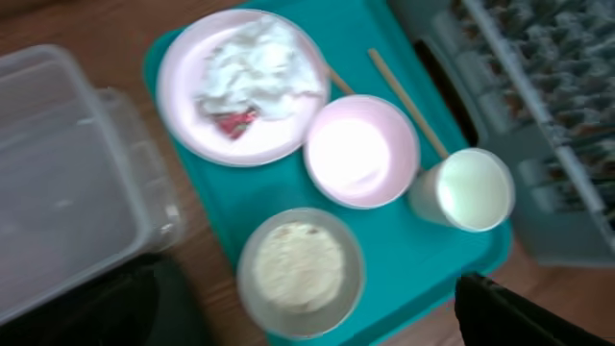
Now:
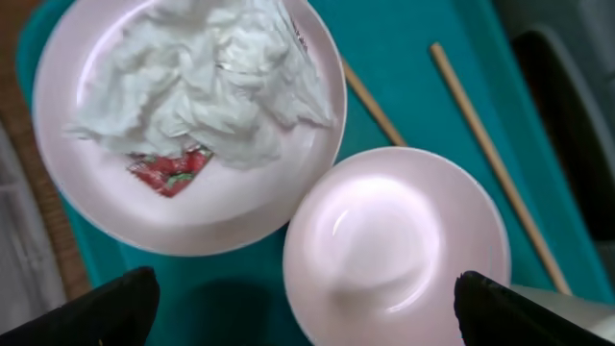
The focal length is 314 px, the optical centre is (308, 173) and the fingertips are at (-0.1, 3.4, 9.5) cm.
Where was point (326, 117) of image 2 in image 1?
[318, 90]
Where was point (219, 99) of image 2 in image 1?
[265, 79]
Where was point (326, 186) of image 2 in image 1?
[320, 122]
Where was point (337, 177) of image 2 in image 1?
[326, 115]
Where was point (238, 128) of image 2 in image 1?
[275, 94]
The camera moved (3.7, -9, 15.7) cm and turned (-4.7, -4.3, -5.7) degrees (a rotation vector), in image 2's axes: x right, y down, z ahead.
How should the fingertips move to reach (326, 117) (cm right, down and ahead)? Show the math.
In image 1: (318, 90)
Lens distortion: small
With the camera's turn undone = (318, 90) rotated by (4.7, 4.3, 5.7) degrees = (352, 64)
Disparity in y = 64 - 117 = -53 px
Pixels from centre = 64 - 173 = -109 px
Depth = (focal length * move down - pixels from centre * move ahead) / disparity = (314 * (-9) - (-109) * 15.7) / (-53) = (-2826 - (-1711.3)) / (-53) = -1114.7 / (-53) = 21.0 cm
Right of the camera = (x - centre x) * depth / focal length = (326 - 308) * 21.0 / 314 = 1.2 cm
Down from the camera = (y - centre y) * depth / focal length = (117 - 173) * 21.0 / 314 = -3.7 cm
Offset = (right, down, depth) - fingertips = (1.2, -3.7, 21.0) - (-0.1, 3.4, 9.5) = (1.3, -7.1, 11.5) cm
Between the fingers? no
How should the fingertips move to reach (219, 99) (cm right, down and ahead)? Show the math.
In image 1: (265, 79)
Lens distortion: small
With the camera's turn undone = (265, 79) rotated by (4.7, 4.3, 5.7) degrees = (299, 48)
Disparity in x = 299 - 219 = 80 px
Pixels from centre = 299 - 308 = -9 px
Depth = (focal length * move right - pixels from centre * move ahead) / disparity = (314 * 3.7 - (-9) * 15.7) / 80 = (1161.8 - (-141.3)) / 80 = 1303.1 / 80 = 16.3 cm
Right of the camera = (x - centre x) * depth / focal length = (219 - 308) * 16.3 / 314 = -4.6 cm
Down from the camera = (y - centre y) * depth / focal length = (99 - 173) * 16.3 / 314 = -3.8 cm
Offset = (right, down, depth) - fingertips = (-4.6, -3.8, 16.3) - (-0.1, 3.4, 9.5) = (-4.5, -7.2, 6.8) cm
Between the fingers? no
